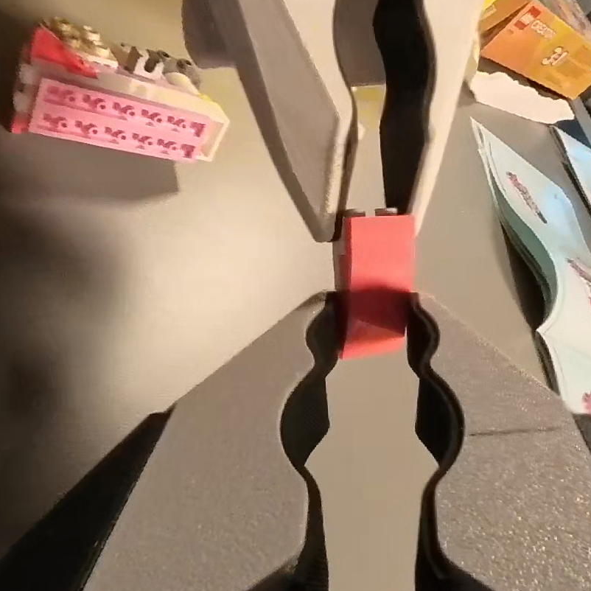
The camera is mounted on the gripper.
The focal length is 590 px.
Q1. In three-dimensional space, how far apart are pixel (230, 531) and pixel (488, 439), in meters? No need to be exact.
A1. approx. 0.04 meters

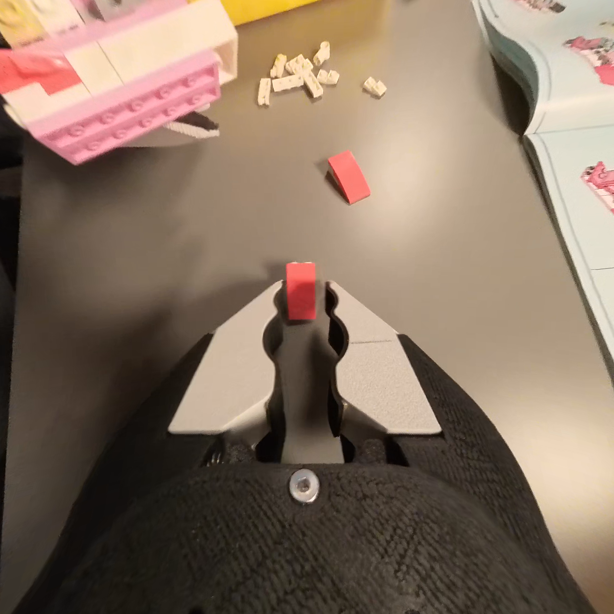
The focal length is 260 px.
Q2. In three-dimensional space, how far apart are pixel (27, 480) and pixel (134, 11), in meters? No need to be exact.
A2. approx. 0.22 meters

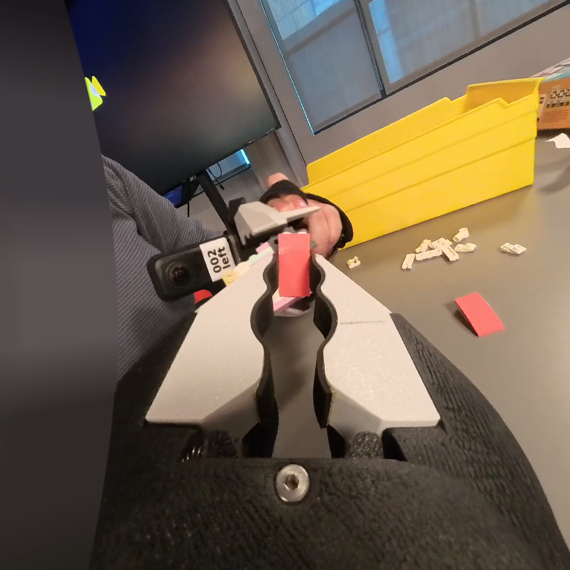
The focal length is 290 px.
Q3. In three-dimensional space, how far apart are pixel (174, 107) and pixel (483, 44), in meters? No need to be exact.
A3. approx. 2.48 meters

